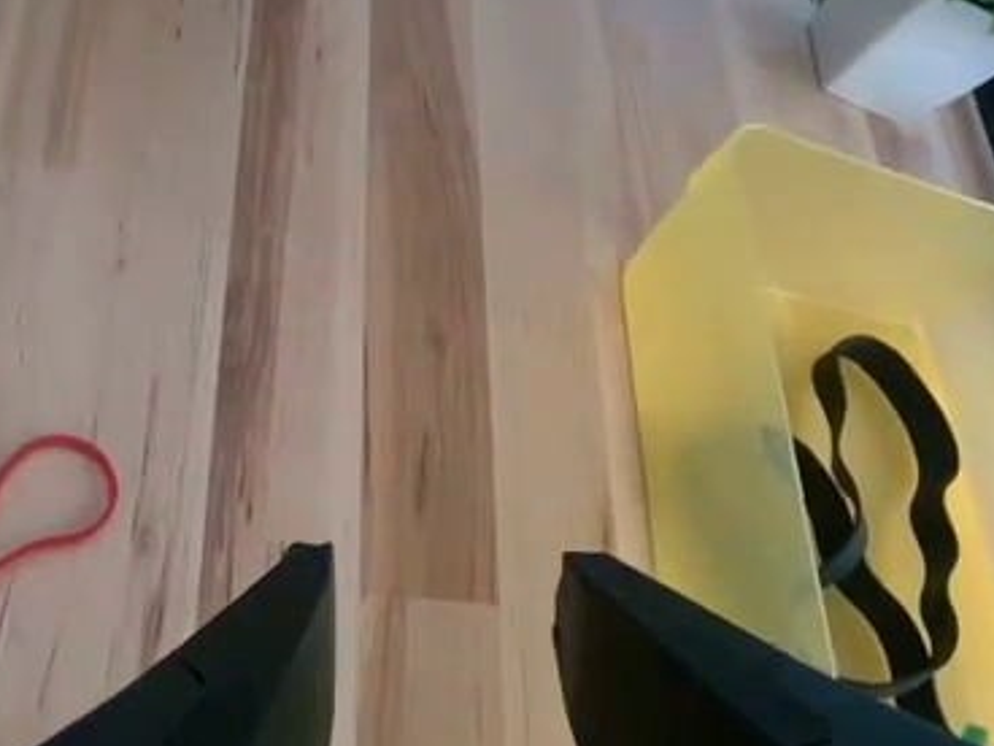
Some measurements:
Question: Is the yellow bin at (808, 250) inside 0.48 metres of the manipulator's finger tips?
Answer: Yes

